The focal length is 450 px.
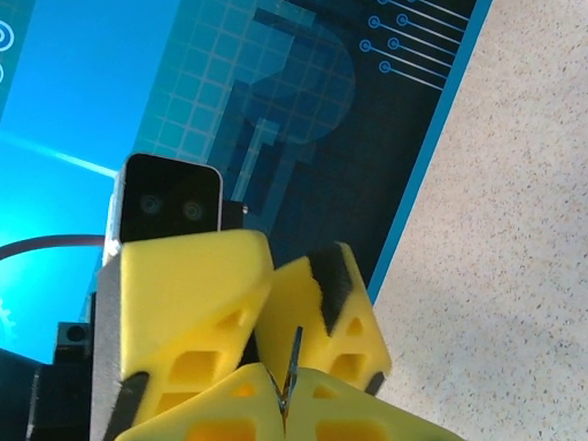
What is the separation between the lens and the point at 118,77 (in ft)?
2.123

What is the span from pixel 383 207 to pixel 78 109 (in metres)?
0.480

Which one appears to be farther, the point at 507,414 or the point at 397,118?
the point at 397,118

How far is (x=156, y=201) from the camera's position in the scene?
181 mm

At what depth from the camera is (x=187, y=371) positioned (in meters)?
0.097

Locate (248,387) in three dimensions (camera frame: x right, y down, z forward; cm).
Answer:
(-0.8, 3.0, 8.1)

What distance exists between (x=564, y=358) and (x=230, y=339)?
280mm

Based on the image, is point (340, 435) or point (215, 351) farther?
point (215, 351)

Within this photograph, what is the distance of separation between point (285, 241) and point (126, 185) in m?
0.532

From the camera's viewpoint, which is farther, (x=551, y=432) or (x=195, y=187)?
(x=551, y=432)

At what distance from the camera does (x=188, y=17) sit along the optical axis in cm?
65.0

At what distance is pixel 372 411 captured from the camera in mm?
72

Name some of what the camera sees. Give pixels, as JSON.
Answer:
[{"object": "key", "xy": [294, 361]}]

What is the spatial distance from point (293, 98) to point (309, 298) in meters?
0.594

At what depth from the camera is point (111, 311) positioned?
0.336 feet

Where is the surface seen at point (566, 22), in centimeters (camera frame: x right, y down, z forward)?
(25.3, -18.4, 42.4)

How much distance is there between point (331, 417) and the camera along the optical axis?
0.232 feet

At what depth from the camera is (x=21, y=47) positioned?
0.626 meters
